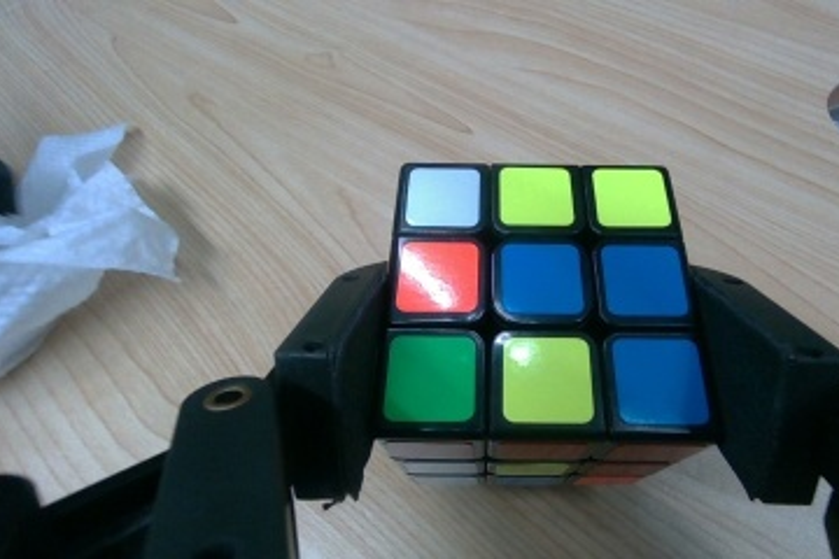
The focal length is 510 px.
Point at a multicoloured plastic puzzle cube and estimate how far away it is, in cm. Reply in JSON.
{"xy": [544, 392], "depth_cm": 7.3}
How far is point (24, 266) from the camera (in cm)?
17.1
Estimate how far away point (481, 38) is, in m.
0.260
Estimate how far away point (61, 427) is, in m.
0.170
